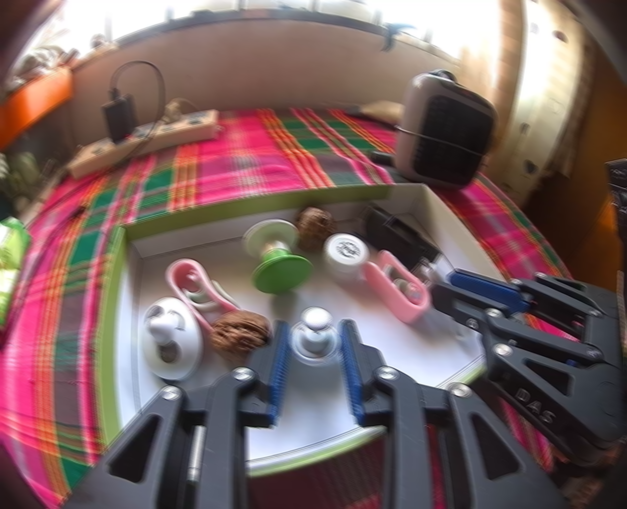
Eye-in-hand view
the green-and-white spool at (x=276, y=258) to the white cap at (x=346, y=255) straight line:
4.7 centimeters
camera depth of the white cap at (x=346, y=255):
14.7 centimeters
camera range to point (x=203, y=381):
10.6 centimeters
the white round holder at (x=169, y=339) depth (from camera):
9.7 centimeters
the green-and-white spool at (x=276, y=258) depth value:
12.1 centimeters
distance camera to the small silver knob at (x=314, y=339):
10.8 centimeters
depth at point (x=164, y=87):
29.9 centimeters
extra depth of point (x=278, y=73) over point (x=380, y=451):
25.8 centimeters
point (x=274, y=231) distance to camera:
13.9 centimeters
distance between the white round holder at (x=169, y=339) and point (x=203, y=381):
3.0 centimeters
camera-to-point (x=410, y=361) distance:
12.8 centimeters
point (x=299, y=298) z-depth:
14.6 centimeters
